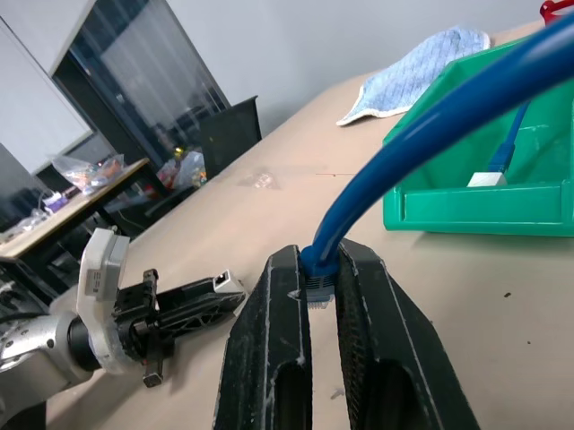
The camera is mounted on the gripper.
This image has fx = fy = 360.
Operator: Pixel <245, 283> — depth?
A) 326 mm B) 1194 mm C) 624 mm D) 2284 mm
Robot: A
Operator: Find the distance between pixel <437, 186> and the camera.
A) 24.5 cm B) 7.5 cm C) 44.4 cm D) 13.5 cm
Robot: A
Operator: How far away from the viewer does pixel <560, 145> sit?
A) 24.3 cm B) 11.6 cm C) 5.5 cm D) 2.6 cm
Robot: A
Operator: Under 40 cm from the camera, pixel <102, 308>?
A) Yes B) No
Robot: A
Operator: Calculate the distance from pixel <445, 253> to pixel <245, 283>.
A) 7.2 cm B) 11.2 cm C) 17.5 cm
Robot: C
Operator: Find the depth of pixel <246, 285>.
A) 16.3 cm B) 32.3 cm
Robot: B
